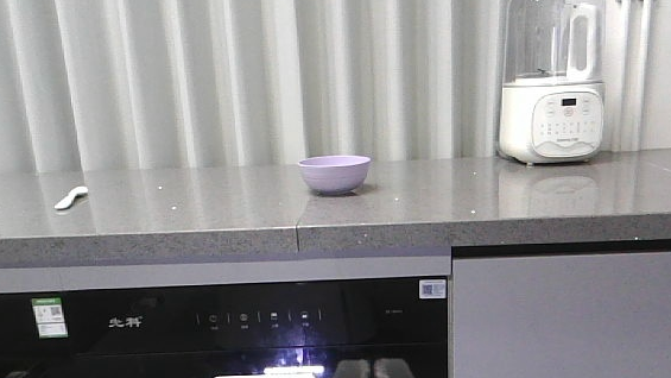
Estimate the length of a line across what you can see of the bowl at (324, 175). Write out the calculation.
Actual span ≈ 11.4 cm
Edges: (302, 175), (366, 175)
Span in the image = 366 - 302 = 64 px
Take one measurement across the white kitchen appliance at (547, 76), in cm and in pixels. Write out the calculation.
Actual span ≈ 22.3 cm
Edges: (504, 76), (600, 77)
Span in the image = sqrt((600 - 504)^2 + (77 - 76)^2) = 96 px
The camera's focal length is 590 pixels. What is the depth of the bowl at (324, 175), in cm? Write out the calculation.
Distance from the camera = focal length * actual span / span in the image = 590 * 11.4 / 64 = 105.1 cm
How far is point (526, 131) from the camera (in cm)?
123.7
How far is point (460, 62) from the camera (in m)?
1.40
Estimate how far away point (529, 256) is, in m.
0.86
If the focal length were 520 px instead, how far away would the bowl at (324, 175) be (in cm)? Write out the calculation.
Distance from the camera = focal length * actual span / span in the image = 520 * 11.4 / 64 = 92.6 cm
